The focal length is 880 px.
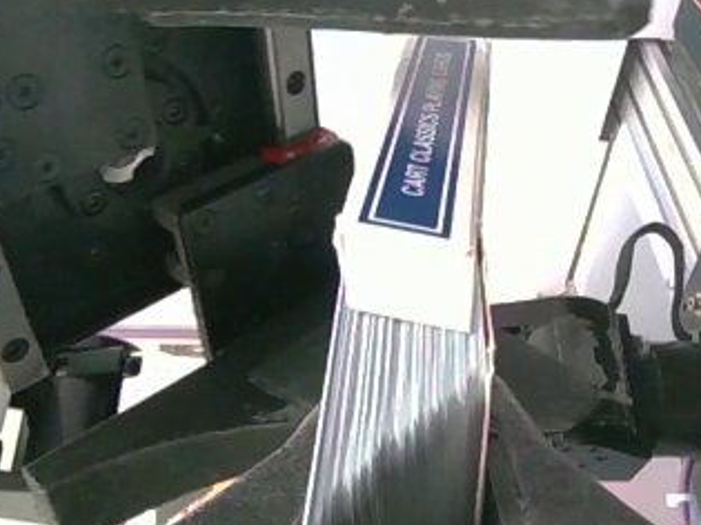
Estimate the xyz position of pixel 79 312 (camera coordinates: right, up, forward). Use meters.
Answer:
(-0.059, -0.011, 0.198)

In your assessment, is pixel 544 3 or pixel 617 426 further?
pixel 617 426

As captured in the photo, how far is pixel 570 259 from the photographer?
805 mm

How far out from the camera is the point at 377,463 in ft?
0.288

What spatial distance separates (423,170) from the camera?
0.122 meters

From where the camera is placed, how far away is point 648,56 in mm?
634

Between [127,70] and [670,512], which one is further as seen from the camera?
[670,512]

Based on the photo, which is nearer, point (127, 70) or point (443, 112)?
point (443, 112)

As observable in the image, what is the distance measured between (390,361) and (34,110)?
0.093 meters

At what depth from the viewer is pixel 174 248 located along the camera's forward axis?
20.9 centimetres

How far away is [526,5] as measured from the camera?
0.130m

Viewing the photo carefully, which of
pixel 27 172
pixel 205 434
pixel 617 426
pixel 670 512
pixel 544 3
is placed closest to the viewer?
pixel 544 3

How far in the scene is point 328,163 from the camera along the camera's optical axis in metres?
0.214

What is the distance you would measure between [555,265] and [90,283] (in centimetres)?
66.3

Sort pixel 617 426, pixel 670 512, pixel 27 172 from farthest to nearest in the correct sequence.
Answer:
pixel 670 512, pixel 617 426, pixel 27 172

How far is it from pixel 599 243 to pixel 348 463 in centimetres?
68.4

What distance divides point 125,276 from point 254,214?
32 millimetres

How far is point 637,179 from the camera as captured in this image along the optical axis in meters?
0.647

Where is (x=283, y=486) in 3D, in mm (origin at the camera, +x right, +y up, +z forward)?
(-7, -24, 95)

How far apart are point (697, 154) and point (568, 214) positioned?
0.231m

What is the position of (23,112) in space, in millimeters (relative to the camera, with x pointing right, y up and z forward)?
(-56, 26, 157)

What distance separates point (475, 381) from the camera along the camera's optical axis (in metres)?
0.098
